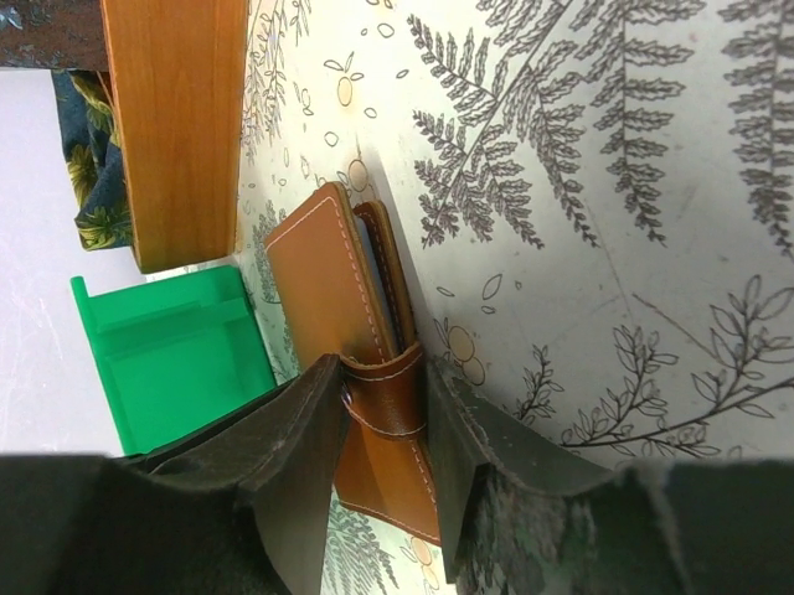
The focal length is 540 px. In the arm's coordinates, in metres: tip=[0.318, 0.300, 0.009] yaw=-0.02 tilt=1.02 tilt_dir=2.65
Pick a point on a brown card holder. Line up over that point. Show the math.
Brown card holder: pixel (344, 322)
Going straight down, the gripper lands at: (384, 369)
Offset right in the picture ~ -0.018 m
Offset up in the picture ~ 0.007 m
Picture right, in the arm's axes = (cos(yaw), sin(yaw)) = (cos(-0.02), sin(-0.02)) = (1.000, -0.020)
Picture up, in the arm's axes = (-sin(yaw), cos(yaw)) = (0.020, 1.000)
Move = offset right * picture right + offset up * picture up = -0.018 * (1.000, -0.020) + 0.007 * (0.020, 1.000) = (-0.018, 0.007) m
Goal = tip + move = (0.318, 0.300) + (-0.018, 0.007) = (0.300, 0.307) m
Distance to move = sqrt((-0.018)**2 + 0.007**2) = 0.019 m
Already lined up (within 0.02 m)? 0.019 < 0.02, so yes
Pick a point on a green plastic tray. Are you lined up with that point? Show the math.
Green plastic tray: pixel (171, 327)
Going straight down, the gripper lands at: (384, 369)
Offset right in the picture ~ -0.145 m
Offset up in the picture ~ -0.046 m, ignoring height (the point only appears above the landing spot because of the viewpoint)
Picture right, in the arm's axes = (cos(yaw), sin(yaw)) = (cos(-0.02), sin(-0.02)) = (1.000, -0.020)
Picture up, in the arm's axes = (-sin(yaw), cos(yaw)) = (0.020, 1.000)
Move = offset right * picture right + offset up * picture up = -0.145 * (1.000, -0.020) + (-0.046) * (0.020, 1.000) = (-0.146, -0.043) m
Goal = tip + move = (0.318, 0.300) + (-0.146, -0.043) = (0.172, 0.257) m
Distance to move = sqrt((-0.146)**2 + (-0.043)**2) = 0.152 m
Lined up (within 0.02 m)? 0.152 >= 0.02, so no
